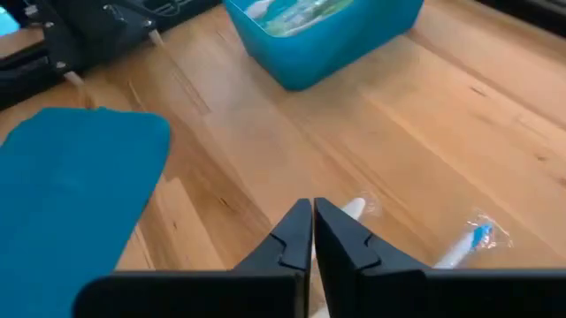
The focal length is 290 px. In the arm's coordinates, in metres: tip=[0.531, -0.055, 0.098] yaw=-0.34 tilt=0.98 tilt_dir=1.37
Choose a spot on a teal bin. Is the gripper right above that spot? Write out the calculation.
Teal bin: at (299, 57)
Going straight down, the gripper lands at: (336, 270)
Gap right in the picture ≈ -0.012 m
Gap up in the picture ≈ 0.164 m
Picture right, in the arm's axes = (cos(yaw), sin(yaw)) = (cos(-0.34), sin(-0.34)) = (0.943, -0.333)
Picture up, in the arm's axes = (-sin(yaw), cos(yaw)) = (0.333, 0.943)
Move = gap right × picture right + gap up × picture up = -0.012 × (0.943, -0.333) + 0.164 × (0.333, 0.943) = (0.043, 0.159) m
Goal = tip + move = (0.531, -0.055) + (0.043, 0.159) = (0.574, 0.104) m
Length of the move = √(0.043² + 0.159²) = 0.165 m
Lined up (within 0.02 m)? 0.165 ≥ 0.02, so no
